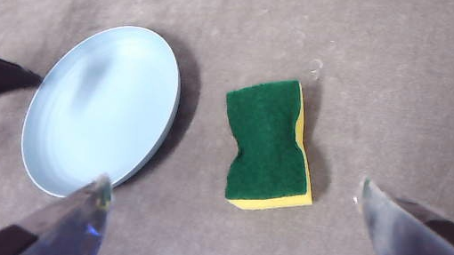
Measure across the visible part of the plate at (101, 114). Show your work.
Physical size ≈ 20.3 cm
Edges: (37, 184), (165, 42)
Size in the image = sqrt((165 - 37)^2 + (184 - 42)^2) = 191 px
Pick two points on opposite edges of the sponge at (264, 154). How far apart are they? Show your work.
Physical size ≈ 10.2 cm
Edges: (258, 85), (269, 207)
Size in the image = sqrt((269 - 258)^2 + (207 - 85)^2) = 122 px
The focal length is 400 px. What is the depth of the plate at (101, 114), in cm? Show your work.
Depth = focal length * physical size / size in the image = 400 * 20.3 / 191 = 42.5 cm
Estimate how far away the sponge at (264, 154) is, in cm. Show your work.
Depth = focal length * physical size / size in the image = 400 * 10.2 / 122 = 33.4 cm
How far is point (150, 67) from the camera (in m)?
0.441
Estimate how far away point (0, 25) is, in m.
0.622
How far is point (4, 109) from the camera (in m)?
0.530
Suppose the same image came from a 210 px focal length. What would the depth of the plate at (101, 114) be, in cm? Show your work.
Depth = focal length * physical size / size in the image = 210 * 20.3 / 191 = 22.3 cm
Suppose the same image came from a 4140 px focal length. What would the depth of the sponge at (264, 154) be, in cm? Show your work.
Depth = focal length * physical size / size in the image = 4140 * 10.2 / 122 = 346.1 cm
